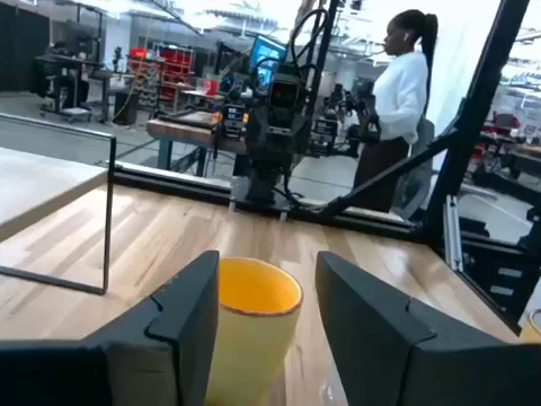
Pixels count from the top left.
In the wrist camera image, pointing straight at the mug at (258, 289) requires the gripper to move down.
